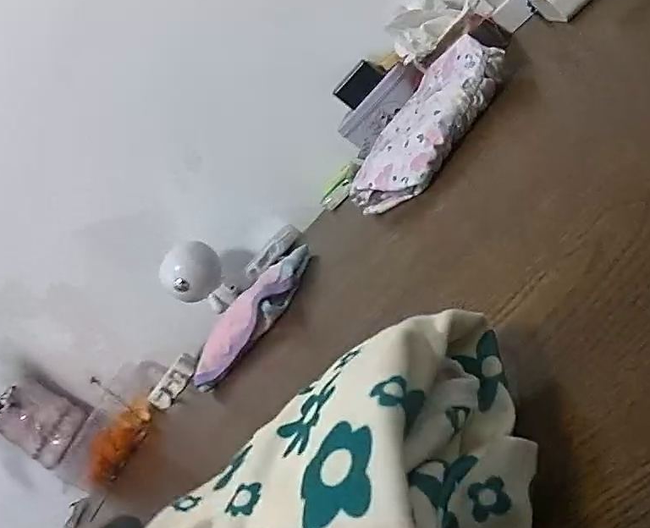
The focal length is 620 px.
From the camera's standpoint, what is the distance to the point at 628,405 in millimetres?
157

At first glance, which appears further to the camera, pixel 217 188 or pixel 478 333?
pixel 217 188

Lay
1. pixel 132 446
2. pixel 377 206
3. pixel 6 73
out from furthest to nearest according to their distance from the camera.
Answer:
pixel 132 446, pixel 6 73, pixel 377 206

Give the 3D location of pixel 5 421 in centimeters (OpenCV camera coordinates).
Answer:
(-59.6, 26.5, 103.5)

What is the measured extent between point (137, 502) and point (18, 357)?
59.7 cm

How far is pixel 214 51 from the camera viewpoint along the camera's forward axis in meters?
0.77

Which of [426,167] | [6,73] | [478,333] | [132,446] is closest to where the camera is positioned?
[478,333]

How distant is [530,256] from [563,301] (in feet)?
0.16

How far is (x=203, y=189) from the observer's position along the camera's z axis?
0.88 m

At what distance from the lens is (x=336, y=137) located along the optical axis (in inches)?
31.54

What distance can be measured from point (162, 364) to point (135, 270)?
0.18 meters

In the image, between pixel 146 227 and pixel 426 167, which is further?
pixel 146 227

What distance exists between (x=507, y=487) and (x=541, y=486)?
0.078 ft

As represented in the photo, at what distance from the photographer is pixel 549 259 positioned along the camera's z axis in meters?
0.25

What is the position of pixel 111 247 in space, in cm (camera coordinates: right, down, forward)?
(-33.2, -3.5, 95.1)

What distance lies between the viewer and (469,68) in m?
0.48

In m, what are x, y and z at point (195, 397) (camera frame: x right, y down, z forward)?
(-0.161, 0.160, 0.754)

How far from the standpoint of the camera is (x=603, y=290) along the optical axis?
20.4cm

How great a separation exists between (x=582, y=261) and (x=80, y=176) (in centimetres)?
82.2

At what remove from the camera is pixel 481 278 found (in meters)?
0.29

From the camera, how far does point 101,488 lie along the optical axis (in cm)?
98.0

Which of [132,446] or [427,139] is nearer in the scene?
[427,139]

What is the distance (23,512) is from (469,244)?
152.7 centimetres
